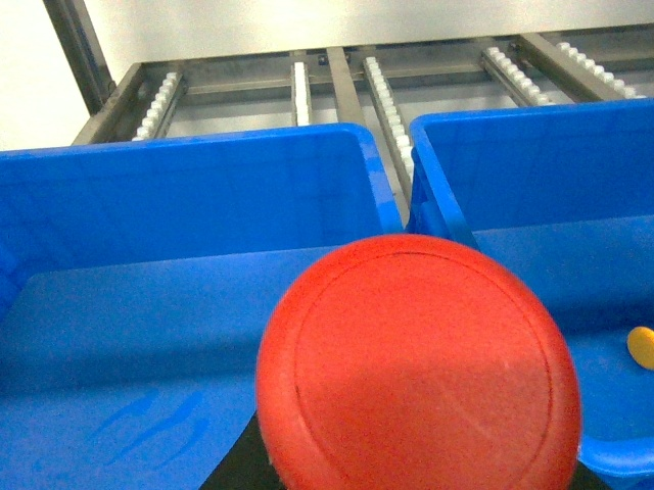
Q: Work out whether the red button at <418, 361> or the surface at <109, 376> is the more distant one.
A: surface at <109, 376>
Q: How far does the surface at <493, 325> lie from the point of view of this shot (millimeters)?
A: 71
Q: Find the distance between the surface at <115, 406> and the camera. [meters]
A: 0.379
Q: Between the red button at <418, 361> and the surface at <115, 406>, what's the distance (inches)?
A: 15.7
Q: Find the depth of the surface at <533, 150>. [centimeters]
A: 43.1
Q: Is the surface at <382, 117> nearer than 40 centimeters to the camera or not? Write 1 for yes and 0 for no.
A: 0
